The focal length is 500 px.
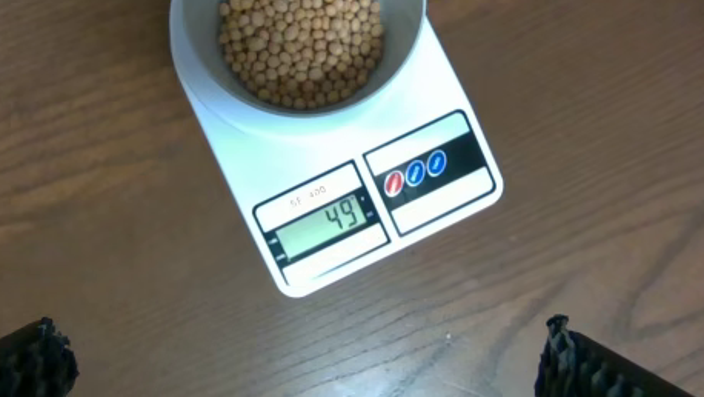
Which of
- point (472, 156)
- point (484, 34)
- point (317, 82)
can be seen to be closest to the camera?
point (317, 82)

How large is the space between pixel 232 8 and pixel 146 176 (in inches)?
4.65

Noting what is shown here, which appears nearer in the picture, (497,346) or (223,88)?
(223,88)

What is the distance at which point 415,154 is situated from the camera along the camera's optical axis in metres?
0.304

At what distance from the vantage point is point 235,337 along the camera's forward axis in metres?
0.309

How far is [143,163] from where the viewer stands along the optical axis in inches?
12.04

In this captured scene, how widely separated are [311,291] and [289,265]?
0.82 inches

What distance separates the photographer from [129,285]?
303 mm

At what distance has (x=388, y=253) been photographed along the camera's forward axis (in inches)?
12.03

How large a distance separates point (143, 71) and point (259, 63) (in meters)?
0.094

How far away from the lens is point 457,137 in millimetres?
307

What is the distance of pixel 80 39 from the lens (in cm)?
30.4

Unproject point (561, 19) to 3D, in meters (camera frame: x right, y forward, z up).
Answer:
(0.138, 0.339, 0.119)

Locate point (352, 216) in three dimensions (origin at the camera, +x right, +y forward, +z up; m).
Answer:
(0.000, 0.301, -0.010)

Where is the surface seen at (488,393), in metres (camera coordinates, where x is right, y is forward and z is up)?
(0.084, 0.325, -0.122)

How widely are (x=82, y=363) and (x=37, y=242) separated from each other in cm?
8.1

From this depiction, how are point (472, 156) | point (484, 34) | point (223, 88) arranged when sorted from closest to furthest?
point (223, 88) → point (472, 156) → point (484, 34)

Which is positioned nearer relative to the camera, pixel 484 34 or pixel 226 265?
pixel 226 265

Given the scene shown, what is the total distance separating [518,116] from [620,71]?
7.6 cm

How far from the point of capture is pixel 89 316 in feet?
0.982

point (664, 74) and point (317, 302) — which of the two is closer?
point (317, 302)

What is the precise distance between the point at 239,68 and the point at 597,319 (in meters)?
0.272

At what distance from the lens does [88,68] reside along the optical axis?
30.4cm
